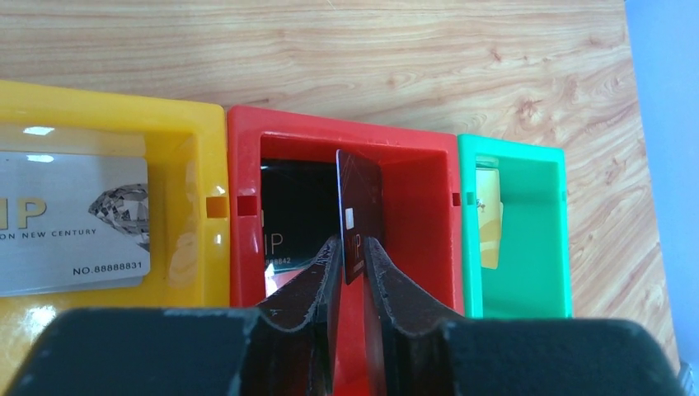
Question: Would a move to the left bring the gripper in line with the yellow bin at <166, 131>?
A) No
B) Yes
Answer: B

Question: From the fingertips, how far forward (along the gripper axis) is the yellow bin?
Answer: 0.008 m

Question: Does the thin card at <73, 197> appear on the right-hand side relative to the gripper?
A) No
B) Yes
Answer: A

